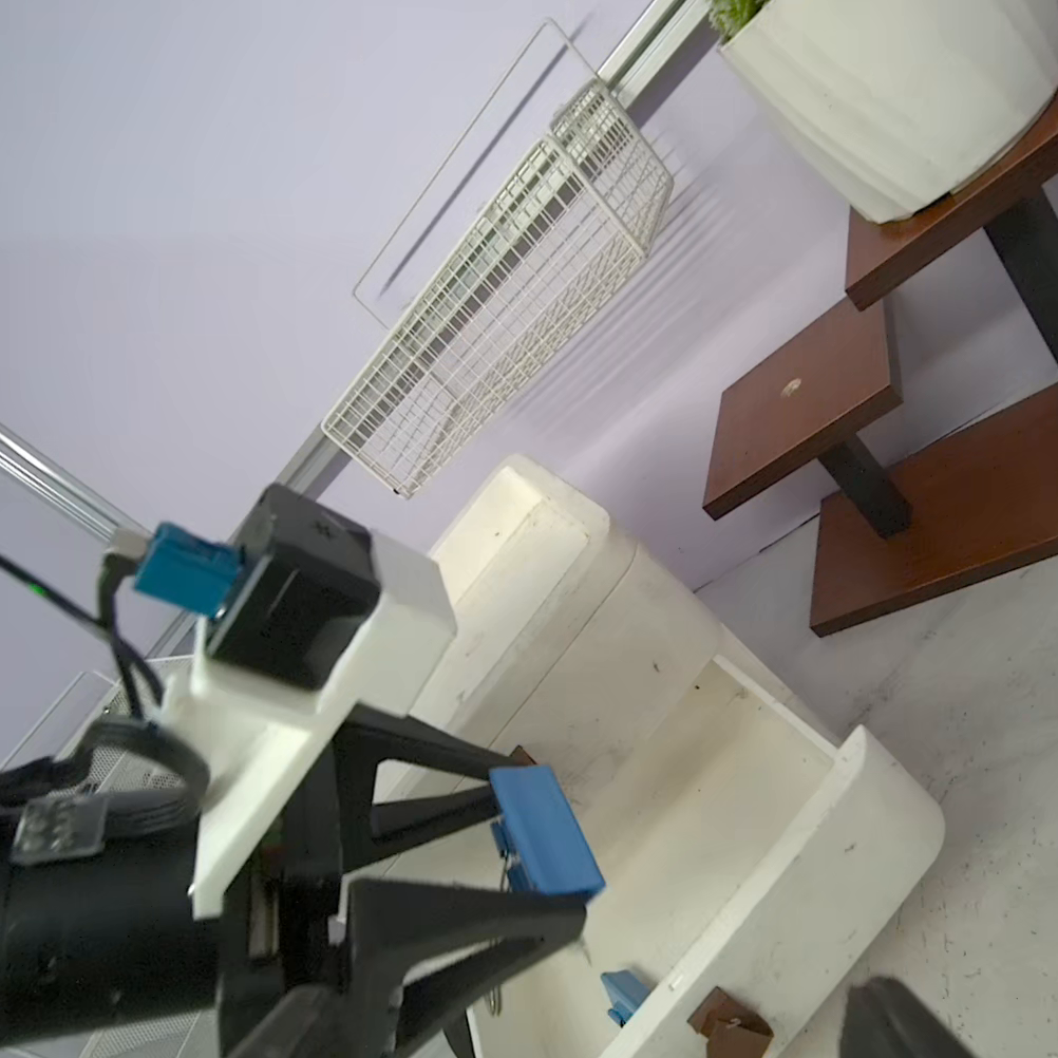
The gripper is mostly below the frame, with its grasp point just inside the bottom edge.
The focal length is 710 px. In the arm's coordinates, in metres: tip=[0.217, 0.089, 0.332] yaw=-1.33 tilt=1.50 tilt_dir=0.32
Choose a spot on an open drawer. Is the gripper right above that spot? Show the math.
Open drawer: at (813, 872)
Where the gripper would land: below the picture
Error right in the picture ≈ -0.048 m
Error up in the picture ≈ 0.158 m
Picture right, in the arm's axes = (cos(yaw), sin(yaw)) = (cos(-1.33), sin(-1.33)) = (0.238, -0.971)
Picture up, in the arm's axes = (-sin(yaw), cos(yaw)) = (0.971, 0.238)
Move = error right × picture right + error up × picture up = -0.048 × (0.238, -0.971) + 0.158 × (0.971, 0.238) = (0.142, 0.084) m
New position = tip + move = (0.217, 0.089) + (0.142, 0.084) = (0.359, 0.173) m
Length of the move = √(0.142² + 0.084²) = 0.165 m
Lined up (within 0.02 m)? 0.165 ≥ 0.02, so no
